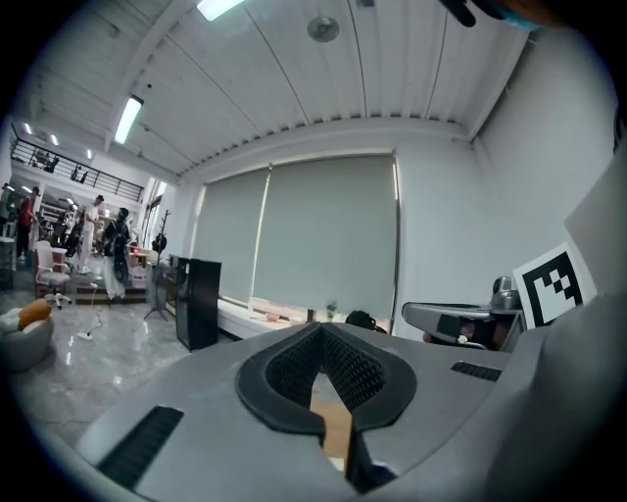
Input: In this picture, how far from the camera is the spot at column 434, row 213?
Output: Approximately 1.201 meters.
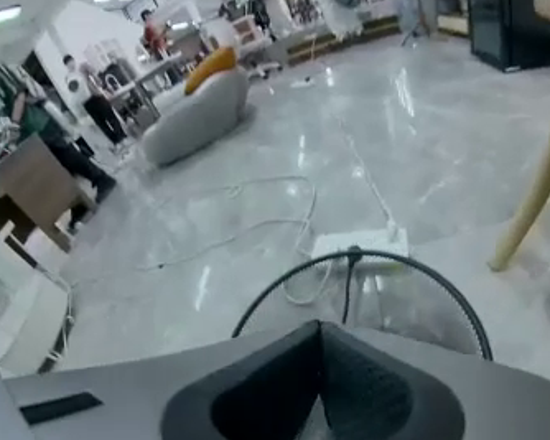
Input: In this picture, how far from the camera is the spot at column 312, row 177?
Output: Approximately 0.853 meters.
